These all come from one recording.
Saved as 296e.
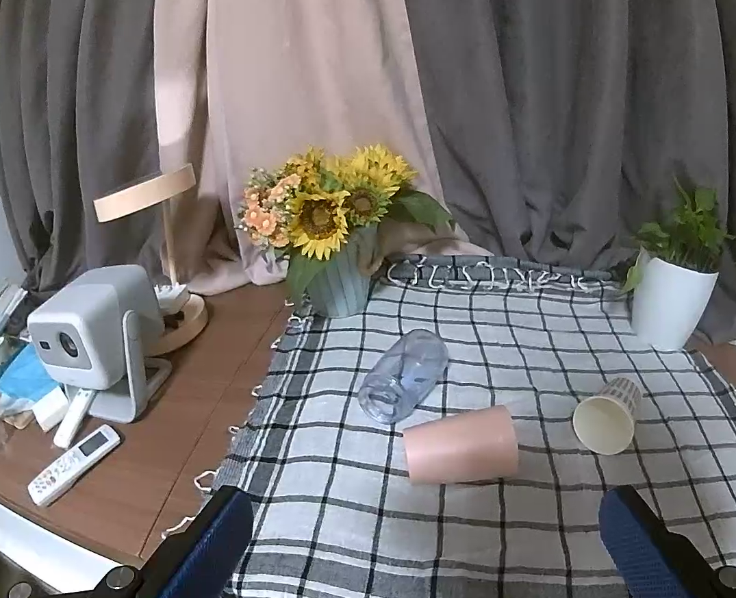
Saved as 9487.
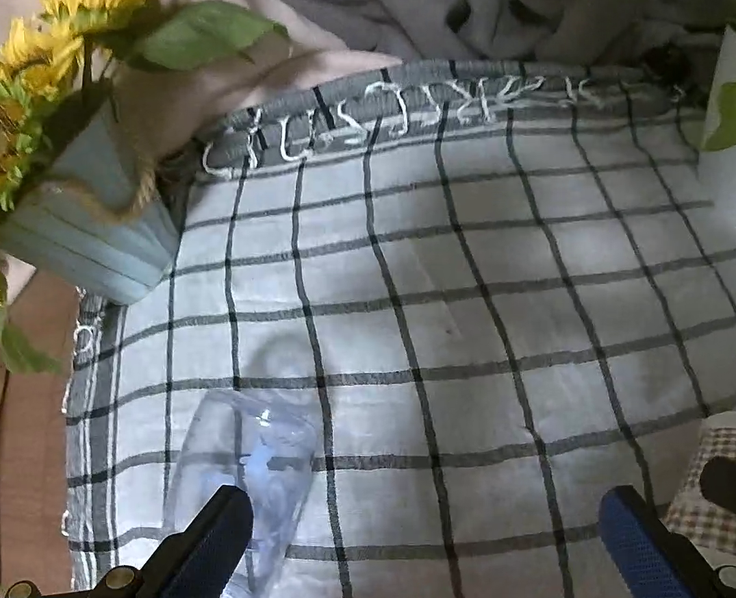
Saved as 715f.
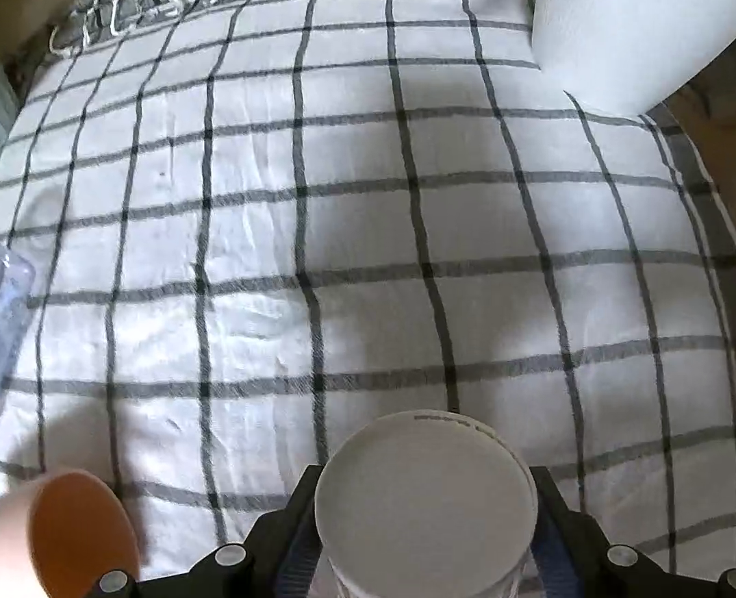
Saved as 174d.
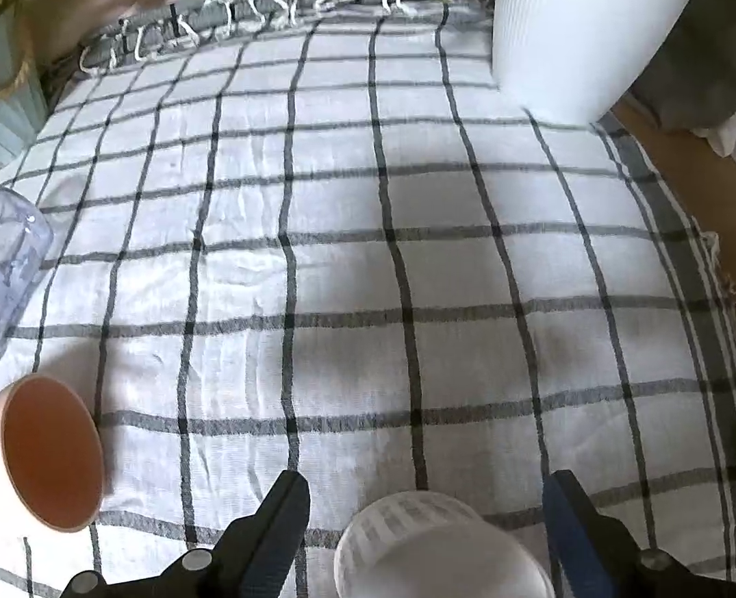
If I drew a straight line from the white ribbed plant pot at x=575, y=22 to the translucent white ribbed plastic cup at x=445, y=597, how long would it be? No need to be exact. 0.32 meters
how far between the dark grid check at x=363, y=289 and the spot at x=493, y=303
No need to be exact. 0.07 meters
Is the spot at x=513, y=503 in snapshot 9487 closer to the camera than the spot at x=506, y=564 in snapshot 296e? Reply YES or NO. YES
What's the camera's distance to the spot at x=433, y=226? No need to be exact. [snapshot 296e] 0.74 meters
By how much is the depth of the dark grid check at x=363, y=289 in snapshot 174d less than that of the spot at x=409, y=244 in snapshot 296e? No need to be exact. 0.58 meters
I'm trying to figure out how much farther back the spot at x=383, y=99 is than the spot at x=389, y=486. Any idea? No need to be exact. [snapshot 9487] 0.14 meters
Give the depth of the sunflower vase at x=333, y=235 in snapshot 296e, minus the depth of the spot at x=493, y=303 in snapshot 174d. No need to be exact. 0.34 meters
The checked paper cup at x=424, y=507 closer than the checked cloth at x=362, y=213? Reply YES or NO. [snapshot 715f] YES
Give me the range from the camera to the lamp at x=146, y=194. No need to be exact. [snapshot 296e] 0.57 meters
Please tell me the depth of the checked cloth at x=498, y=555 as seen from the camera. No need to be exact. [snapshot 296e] 0.31 meters
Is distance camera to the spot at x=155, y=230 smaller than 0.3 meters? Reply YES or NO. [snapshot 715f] YES
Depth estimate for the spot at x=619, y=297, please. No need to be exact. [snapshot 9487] 0.24 meters
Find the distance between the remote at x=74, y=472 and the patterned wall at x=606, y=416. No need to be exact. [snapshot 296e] 0.66 meters
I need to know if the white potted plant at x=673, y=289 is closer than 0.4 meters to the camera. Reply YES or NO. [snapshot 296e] NO
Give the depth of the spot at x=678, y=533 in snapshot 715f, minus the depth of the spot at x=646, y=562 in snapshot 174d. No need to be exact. 0.09 meters
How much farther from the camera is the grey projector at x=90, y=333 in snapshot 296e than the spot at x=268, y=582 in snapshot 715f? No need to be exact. 0.37 meters
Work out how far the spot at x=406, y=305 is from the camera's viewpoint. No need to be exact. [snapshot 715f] 0.20 meters
